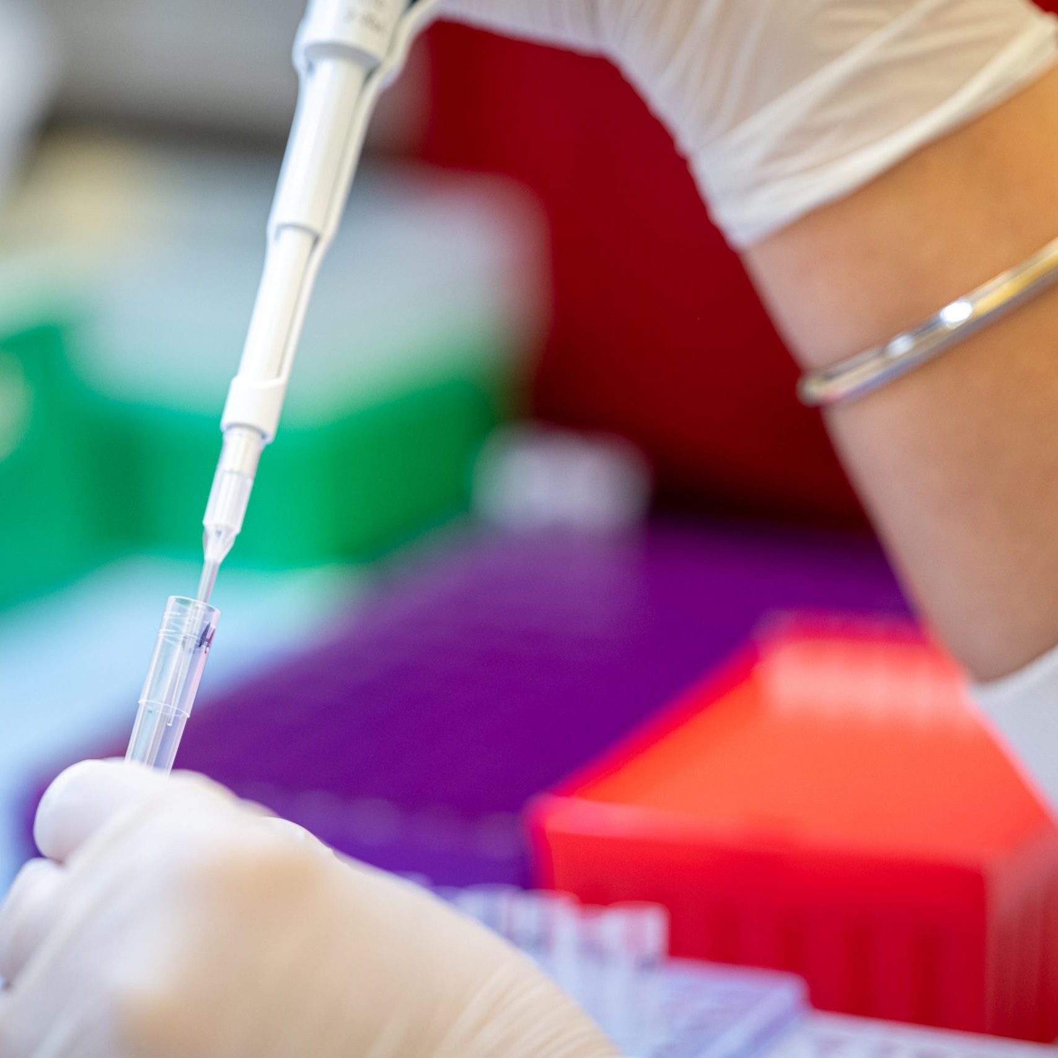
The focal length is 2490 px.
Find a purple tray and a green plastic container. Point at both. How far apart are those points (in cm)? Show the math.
Purple tray: pixel (507, 683), depth ≈ 72.2 cm
Green plastic container: pixel (349, 375), depth ≈ 89.7 cm
Offset in the image plane ≈ 11.6 cm
Depth offset = 89.7 - 72.2 = 17.5 cm
Straight-line distance = √(offset in the image plane² + depth offset²) = √(11.6² + 17.5²) = 21.0 cm
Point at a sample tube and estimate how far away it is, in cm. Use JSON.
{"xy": [171, 682], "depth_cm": 43.2}
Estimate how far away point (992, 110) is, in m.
0.455
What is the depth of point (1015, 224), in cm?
45.3
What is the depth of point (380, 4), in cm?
44.6
